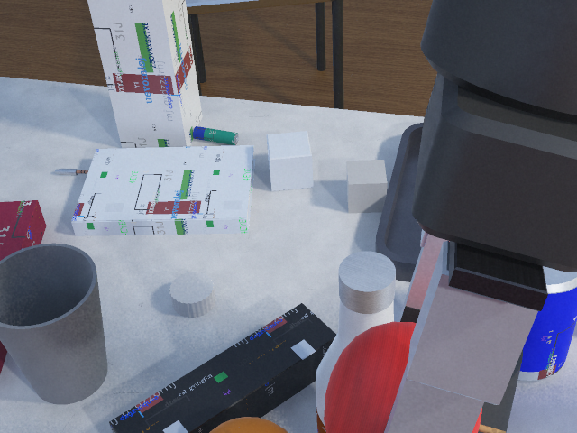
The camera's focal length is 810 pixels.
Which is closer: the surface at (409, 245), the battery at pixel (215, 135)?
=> the surface at (409, 245)
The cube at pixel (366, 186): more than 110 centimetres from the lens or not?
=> no
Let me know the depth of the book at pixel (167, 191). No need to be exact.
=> ~82 centimetres
